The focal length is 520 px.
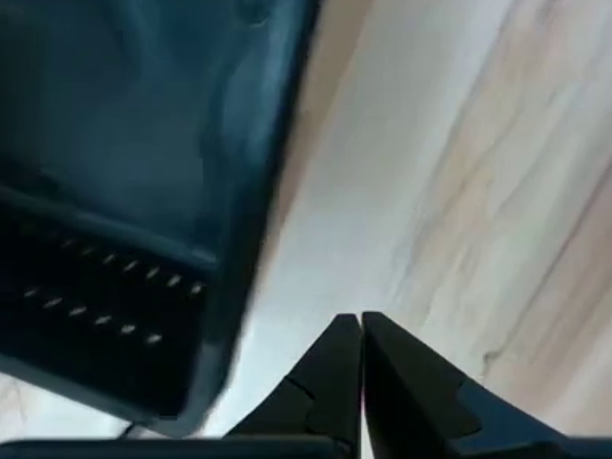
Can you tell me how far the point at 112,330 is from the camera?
0.183 metres

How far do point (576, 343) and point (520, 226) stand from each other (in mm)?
52

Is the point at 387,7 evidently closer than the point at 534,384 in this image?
Yes

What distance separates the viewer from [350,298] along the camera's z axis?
21.2 cm

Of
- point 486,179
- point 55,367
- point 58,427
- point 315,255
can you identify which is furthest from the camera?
point 58,427

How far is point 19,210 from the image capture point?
8.86 inches

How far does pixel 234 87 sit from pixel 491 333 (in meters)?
0.138

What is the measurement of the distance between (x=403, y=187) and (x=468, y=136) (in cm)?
3.0

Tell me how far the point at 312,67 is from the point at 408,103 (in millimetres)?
37

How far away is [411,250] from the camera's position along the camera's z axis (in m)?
0.201

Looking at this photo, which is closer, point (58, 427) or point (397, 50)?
point (397, 50)

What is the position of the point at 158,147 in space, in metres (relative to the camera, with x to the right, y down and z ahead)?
(-0.058, -0.032, 0.207)

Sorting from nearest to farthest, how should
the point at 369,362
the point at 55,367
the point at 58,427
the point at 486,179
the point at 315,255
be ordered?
the point at 369,362, the point at 55,367, the point at 486,179, the point at 315,255, the point at 58,427

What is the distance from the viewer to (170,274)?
210 millimetres

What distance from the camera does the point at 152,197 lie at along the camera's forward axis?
0.699 feet

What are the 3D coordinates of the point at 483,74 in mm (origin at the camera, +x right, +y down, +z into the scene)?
(61, -53, 179)

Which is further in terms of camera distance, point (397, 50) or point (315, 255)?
point (315, 255)

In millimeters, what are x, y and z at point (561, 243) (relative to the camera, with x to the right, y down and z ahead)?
(94, 5, 188)

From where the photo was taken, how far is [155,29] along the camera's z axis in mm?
196

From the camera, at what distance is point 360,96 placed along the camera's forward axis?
0.190m

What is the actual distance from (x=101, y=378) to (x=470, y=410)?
0.135 meters

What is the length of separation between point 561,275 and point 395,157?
0.249ft

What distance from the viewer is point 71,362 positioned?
0.167m
